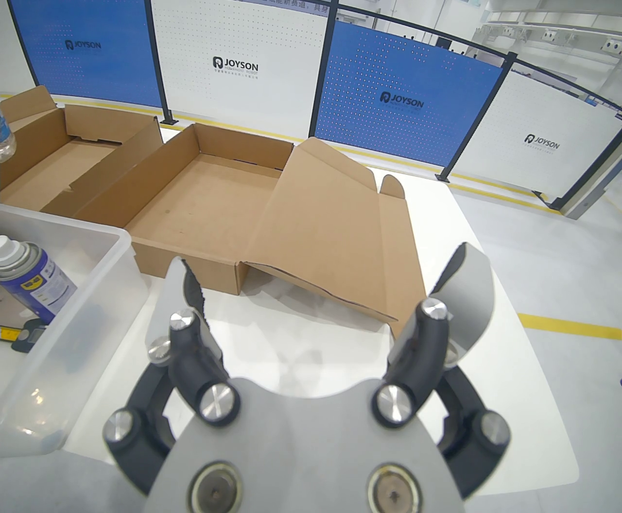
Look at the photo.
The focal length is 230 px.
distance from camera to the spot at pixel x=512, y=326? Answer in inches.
13.4 inches

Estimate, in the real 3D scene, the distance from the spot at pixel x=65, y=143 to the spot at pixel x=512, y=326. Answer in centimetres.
90.8 centimetres

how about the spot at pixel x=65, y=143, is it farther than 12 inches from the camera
yes

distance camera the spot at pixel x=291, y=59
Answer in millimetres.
1924 millimetres

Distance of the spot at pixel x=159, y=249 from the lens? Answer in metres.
0.256 metres

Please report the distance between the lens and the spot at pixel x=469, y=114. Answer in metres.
2.038 metres

